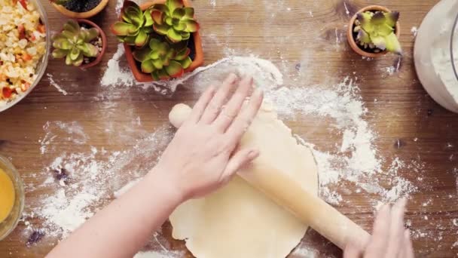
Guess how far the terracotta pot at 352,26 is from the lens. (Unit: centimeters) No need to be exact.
The camera is 116 cm from the terracotta pot at 352,26.
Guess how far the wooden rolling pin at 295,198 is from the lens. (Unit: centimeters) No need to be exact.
The camera is 113 cm from the wooden rolling pin at 295,198.
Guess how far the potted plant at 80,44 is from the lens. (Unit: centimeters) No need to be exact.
The camera is 112 cm from the potted plant at 80,44.
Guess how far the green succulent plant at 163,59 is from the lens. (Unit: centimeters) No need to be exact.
The camera is 110 cm from the green succulent plant at 163,59.
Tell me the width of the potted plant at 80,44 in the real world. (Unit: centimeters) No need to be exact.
It's about 8 cm across.
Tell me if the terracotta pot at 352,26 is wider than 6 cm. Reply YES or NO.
YES
